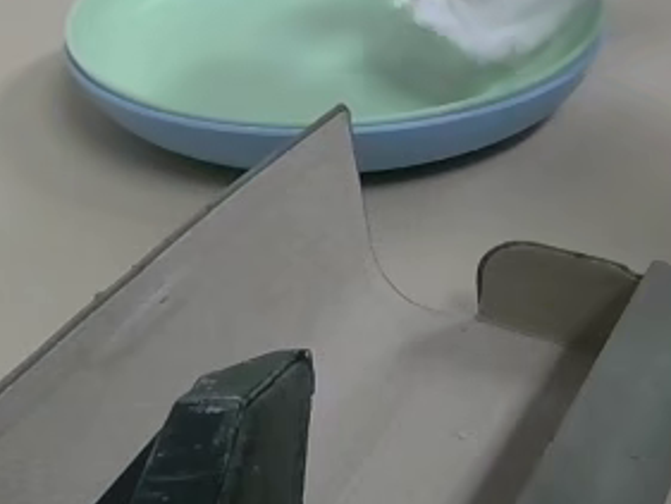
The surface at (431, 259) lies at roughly 24.1 centimetres from the camera.
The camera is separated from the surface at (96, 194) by 28.7 centimetres.
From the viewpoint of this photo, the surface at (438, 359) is 20.5 centimetres away.
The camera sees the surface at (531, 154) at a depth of 28.1 centimetres.
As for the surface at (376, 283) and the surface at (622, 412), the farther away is the surface at (376, 283).
